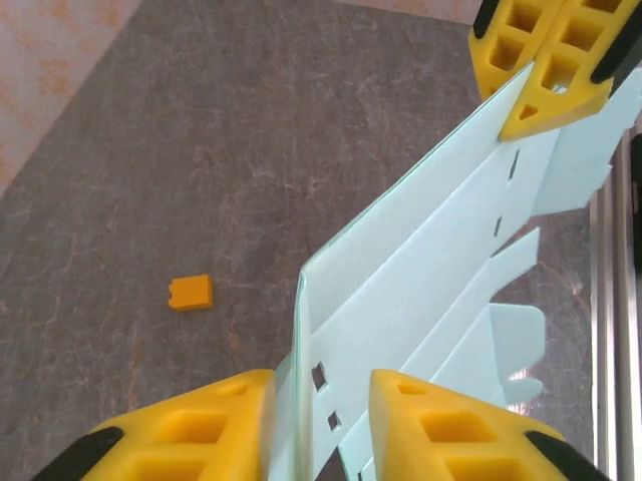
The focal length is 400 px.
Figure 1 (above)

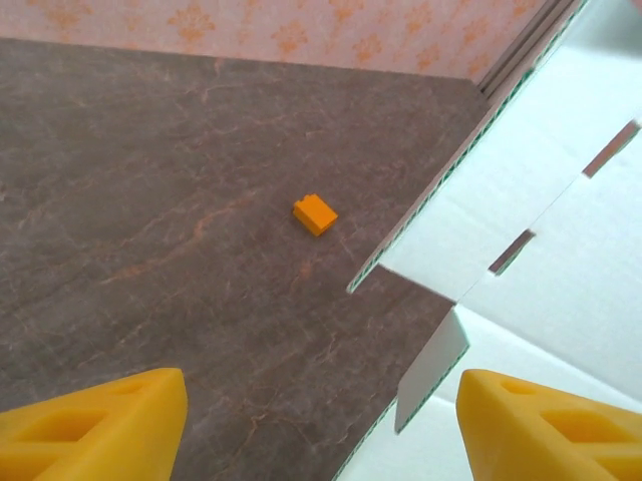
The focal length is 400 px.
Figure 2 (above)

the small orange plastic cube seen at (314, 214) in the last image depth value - 432mm
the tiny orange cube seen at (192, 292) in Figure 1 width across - 46mm
